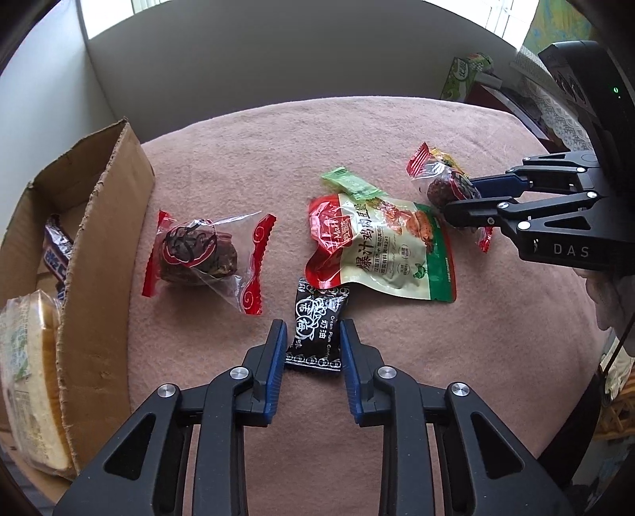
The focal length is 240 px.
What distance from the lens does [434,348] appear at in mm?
120

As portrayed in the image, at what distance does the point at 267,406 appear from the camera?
69mm

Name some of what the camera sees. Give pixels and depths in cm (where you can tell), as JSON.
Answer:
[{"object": "cardboard box", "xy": [108, 254], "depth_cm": 10.0}, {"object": "black candy packet", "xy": [318, 323], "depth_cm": 11.9}, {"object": "wrapped bar", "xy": [56, 254]}, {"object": "small green candy", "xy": [349, 184], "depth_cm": 16.0}, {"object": "bread pack", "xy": [28, 380]}]

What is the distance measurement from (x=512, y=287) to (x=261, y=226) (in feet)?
0.599

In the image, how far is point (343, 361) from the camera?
0.333 ft

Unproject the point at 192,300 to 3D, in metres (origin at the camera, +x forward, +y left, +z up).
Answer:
(0.127, 0.069, -0.021)

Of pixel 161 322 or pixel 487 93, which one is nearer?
pixel 161 322

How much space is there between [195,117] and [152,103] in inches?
5.34

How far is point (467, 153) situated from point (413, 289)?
18.5 cm

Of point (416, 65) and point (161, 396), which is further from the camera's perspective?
point (416, 65)

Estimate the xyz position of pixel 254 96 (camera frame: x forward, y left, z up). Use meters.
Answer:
(0.543, 0.162, 0.458)

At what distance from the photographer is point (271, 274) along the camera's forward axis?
0.138 m

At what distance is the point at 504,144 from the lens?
232 mm

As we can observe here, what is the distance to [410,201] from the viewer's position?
168 millimetres

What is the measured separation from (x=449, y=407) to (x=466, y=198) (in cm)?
13.2

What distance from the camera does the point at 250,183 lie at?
0.168 m

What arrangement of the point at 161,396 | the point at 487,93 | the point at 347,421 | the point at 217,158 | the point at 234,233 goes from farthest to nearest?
the point at 487,93 → the point at 217,158 → the point at 234,233 → the point at 347,421 → the point at 161,396

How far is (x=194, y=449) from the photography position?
9.0 cm
